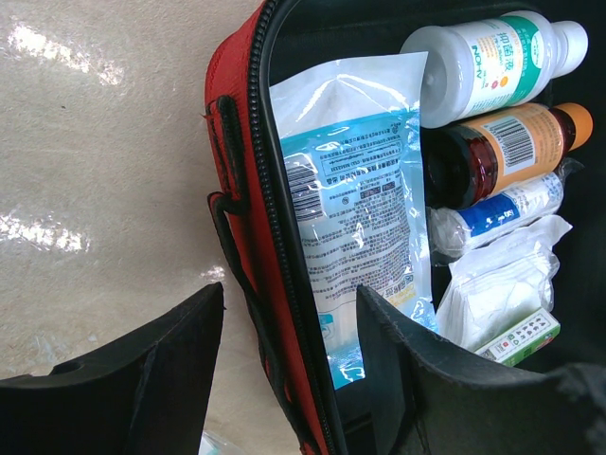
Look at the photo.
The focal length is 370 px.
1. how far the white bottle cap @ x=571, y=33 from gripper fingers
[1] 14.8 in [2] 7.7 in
[2]
